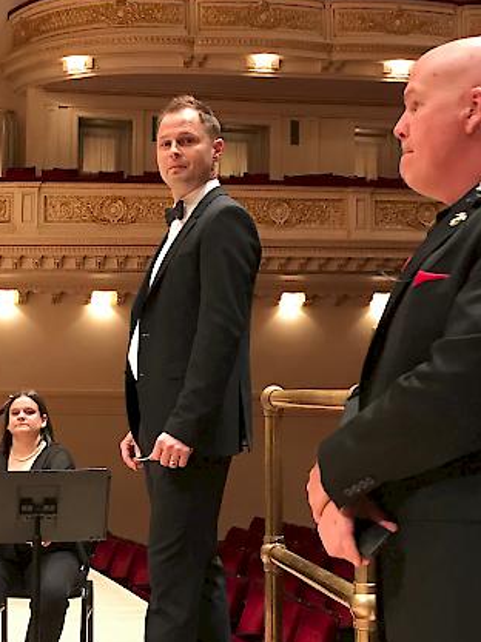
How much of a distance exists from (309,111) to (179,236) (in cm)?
1264

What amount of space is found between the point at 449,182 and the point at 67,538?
324 centimetres

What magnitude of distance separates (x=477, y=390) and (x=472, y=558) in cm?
20

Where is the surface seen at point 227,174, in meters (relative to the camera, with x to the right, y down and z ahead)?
(-0.18, -1.99, 14.94)

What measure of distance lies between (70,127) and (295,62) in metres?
2.99

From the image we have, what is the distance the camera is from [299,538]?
915cm

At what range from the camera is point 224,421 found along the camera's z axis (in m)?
2.49

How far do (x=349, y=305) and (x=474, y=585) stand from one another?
1233 cm

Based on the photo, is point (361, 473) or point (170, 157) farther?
point (170, 157)

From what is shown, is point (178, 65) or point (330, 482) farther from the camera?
point (178, 65)

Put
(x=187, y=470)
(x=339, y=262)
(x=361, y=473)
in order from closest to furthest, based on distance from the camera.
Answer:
(x=361, y=473) < (x=187, y=470) < (x=339, y=262)

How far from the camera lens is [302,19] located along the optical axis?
13.7 meters

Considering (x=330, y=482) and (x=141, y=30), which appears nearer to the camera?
(x=330, y=482)

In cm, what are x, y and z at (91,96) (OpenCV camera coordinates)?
(-195, -294, 1429)

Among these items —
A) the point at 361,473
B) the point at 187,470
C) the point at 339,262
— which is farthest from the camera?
the point at 339,262

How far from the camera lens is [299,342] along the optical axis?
1341cm

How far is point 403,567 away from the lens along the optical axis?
1.40 m

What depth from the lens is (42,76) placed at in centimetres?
1355

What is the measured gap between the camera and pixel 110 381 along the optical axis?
12944 mm

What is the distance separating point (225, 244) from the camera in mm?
2478

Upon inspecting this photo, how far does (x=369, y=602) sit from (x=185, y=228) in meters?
0.93

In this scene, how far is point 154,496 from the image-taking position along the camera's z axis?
251 cm

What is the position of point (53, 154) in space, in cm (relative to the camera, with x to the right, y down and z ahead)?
(-239, -213, 1394)
